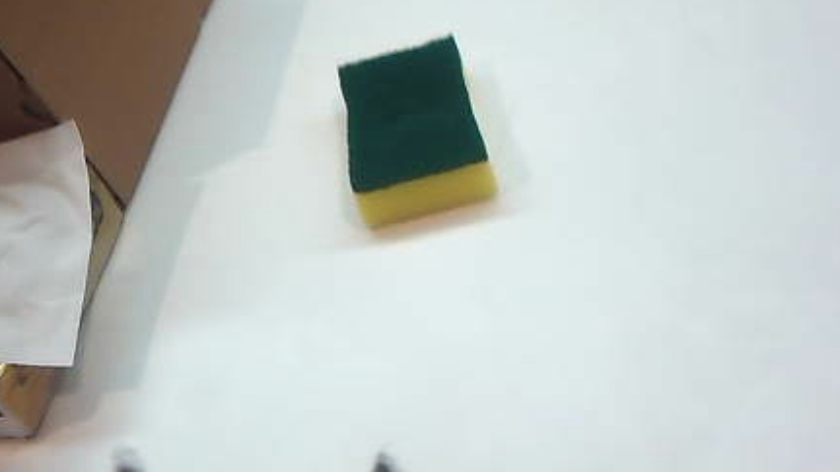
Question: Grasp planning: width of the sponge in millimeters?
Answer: It's about 66 millimeters across.

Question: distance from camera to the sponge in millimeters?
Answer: The depth is 438 millimeters.

